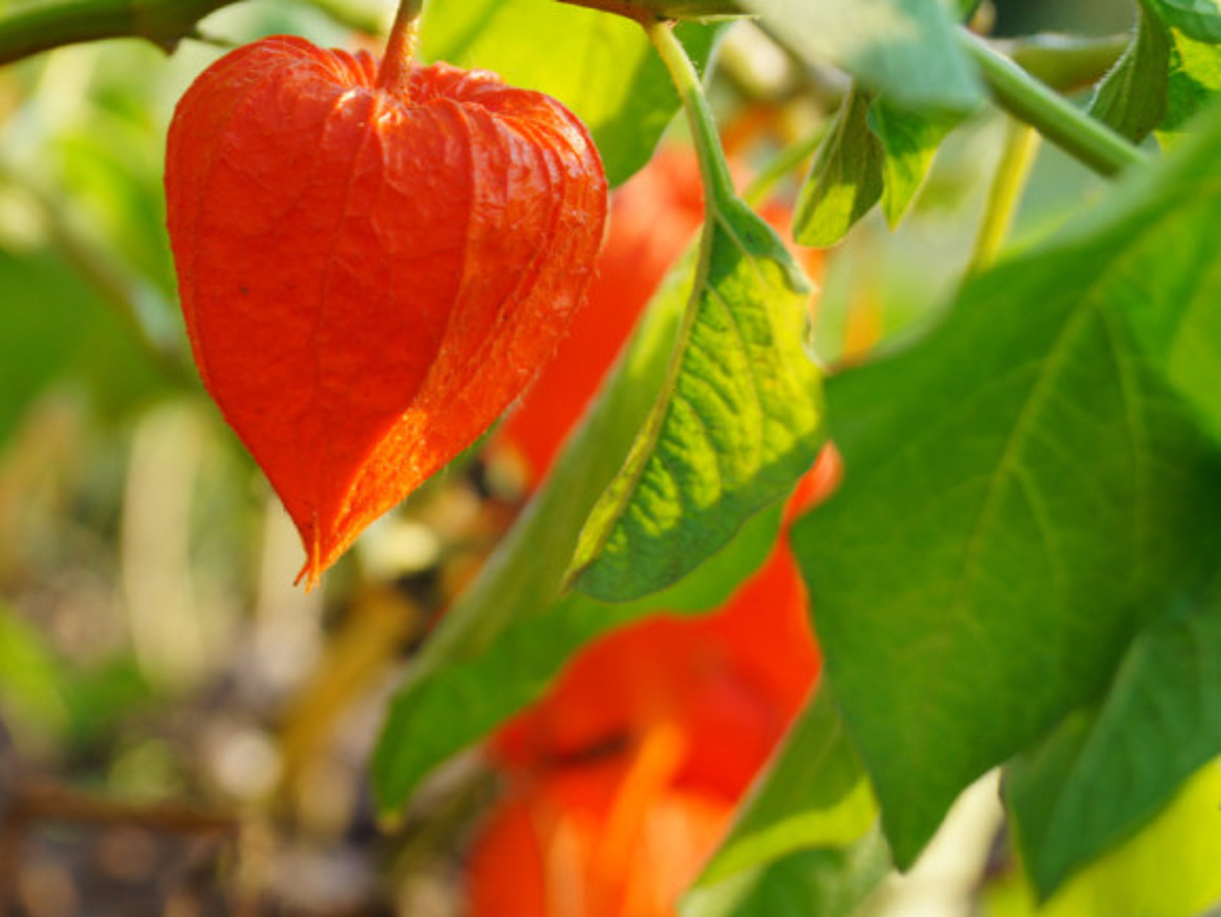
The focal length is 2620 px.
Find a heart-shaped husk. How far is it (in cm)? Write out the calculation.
Pixel: (372, 265)
Opposite edges: (309, 582), (415, 70)
Size in the image = √((415 - 309)² + (582 - 70)²) = 523 px
Real size ≈ 5.1 cm
Depth = focal length · real size / size in the image = 2620 · 5.1 / 523 = 25.5 cm
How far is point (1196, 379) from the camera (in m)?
0.27
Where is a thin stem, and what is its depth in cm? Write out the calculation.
Pixel: (693, 110)
Opposite edges: (660, 20), (725, 197)
Size in the image = √((725 - 660)² + (197 - 20)²) = 189 px
Real size ≈ 1.9 cm
Depth = focal length · real size / size in the image = 2620 · 1.9 / 189 = 26.3 cm
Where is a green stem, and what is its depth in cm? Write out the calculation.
Pixel: (1050, 113)
Opposite edges: (957, 39), (1126, 167)
Size in the image = √((1126 - 957)² + (167 - 39)²) = 212 px
Real size ≈ 2.1 cm
Depth = focal length · real size / size in the image = 2620 · 2.1 / 212 = 26.0 cm
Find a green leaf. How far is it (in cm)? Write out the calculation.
Pixel: (531, 594)
Opposite edges: (387, 810), (691, 252)
Size in the image = √((691 - 387)² + (810 - 252)²) = 635 px
Real size ≈ 7.8 cm
Depth = focal length · real size / size in the image = 2620 · 7.8 / 635 = 32.2 cm
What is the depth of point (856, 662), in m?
0.28
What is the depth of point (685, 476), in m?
0.26
